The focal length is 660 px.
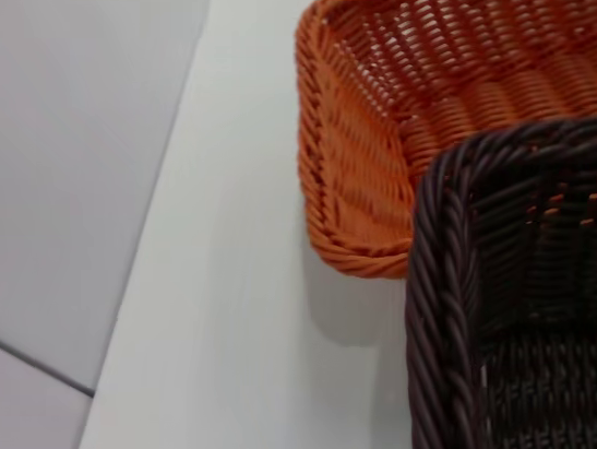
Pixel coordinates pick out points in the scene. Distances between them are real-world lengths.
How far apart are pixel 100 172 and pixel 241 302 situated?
0.129 meters

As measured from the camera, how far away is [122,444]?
393 millimetres

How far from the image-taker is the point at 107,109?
0.451 metres

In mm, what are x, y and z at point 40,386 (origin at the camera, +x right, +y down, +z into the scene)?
(-147, 93, 376)

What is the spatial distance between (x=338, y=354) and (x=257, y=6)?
333 mm

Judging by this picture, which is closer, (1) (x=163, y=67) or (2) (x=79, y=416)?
(2) (x=79, y=416)

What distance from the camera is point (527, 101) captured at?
0.416m

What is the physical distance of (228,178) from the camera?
48.3 centimetres

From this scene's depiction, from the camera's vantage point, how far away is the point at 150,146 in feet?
1.634

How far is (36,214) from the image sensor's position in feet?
1.248

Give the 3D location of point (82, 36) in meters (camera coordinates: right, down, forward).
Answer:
(-0.141, -0.122, 0.432)

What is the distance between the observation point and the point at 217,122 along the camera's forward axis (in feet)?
1.699

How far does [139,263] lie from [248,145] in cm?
11.8

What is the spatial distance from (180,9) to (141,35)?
0.236 feet

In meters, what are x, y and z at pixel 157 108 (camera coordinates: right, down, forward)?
(-0.109, -0.089, 0.512)

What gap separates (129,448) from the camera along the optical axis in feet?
1.282

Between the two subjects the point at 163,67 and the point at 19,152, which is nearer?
the point at 19,152

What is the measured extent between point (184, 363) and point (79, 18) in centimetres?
23.2

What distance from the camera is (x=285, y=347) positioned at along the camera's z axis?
1.286 ft

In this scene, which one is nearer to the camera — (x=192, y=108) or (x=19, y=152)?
(x=19, y=152)

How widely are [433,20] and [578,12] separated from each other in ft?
0.283
